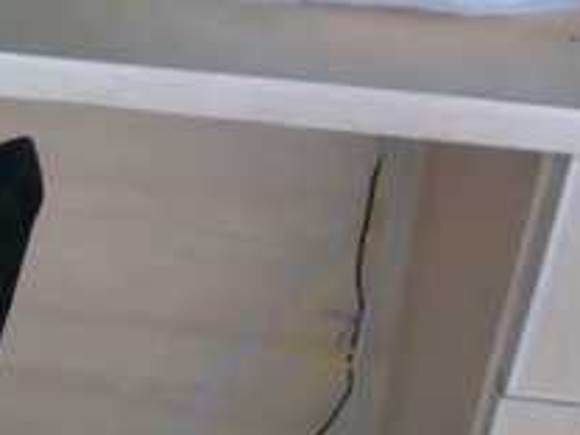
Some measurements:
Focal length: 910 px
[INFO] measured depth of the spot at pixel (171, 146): 889 mm.
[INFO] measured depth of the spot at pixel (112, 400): 1132 mm.
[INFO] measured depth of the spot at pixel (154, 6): 353 mm.
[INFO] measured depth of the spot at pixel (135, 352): 1073 mm.
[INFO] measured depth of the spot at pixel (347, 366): 1031 mm.
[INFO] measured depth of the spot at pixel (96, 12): 347 mm.
